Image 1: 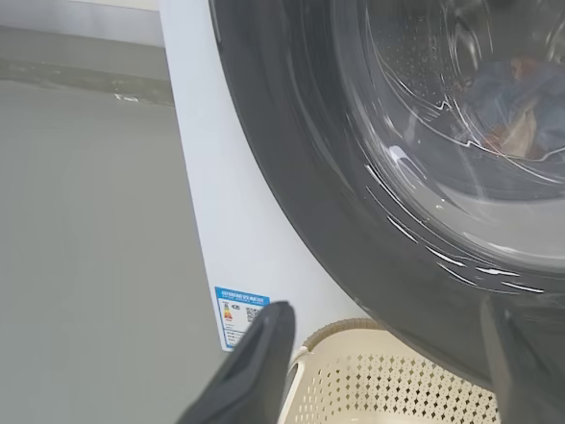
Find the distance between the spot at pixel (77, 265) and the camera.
about 78.6 cm
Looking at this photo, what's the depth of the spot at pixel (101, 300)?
about 72.5 cm
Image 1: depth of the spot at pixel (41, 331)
about 68.2 cm
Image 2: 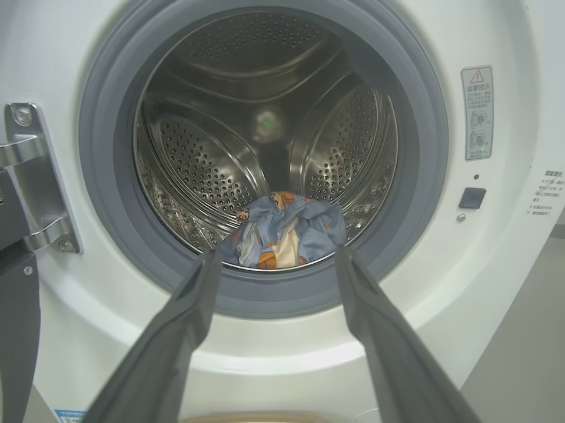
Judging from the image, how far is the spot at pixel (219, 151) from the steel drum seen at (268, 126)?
about 10.6 cm
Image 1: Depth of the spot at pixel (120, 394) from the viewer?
about 59.5 cm
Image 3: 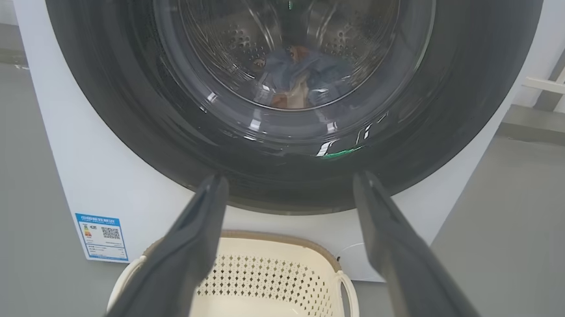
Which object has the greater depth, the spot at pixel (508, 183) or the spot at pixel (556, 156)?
the spot at pixel (556, 156)
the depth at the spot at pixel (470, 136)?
about 34.6 cm
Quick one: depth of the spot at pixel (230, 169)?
about 39.9 cm
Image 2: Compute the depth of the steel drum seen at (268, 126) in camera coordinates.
about 55.1 cm
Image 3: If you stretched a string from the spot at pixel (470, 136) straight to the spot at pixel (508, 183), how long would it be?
about 82.1 cm
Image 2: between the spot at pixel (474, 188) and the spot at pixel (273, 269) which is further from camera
the spot at pixel (273, 269)
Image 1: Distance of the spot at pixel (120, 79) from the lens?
about 121.4 cm
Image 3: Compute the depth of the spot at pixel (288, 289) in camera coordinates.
about 54.6 cm
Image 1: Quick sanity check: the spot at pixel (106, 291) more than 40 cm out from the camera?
yes
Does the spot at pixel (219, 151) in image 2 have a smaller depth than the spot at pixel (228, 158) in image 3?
no
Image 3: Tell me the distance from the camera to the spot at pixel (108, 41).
about 31.4 cm
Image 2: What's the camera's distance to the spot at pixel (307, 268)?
about 39.9 cm
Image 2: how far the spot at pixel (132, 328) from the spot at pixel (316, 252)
about 24.9 cm
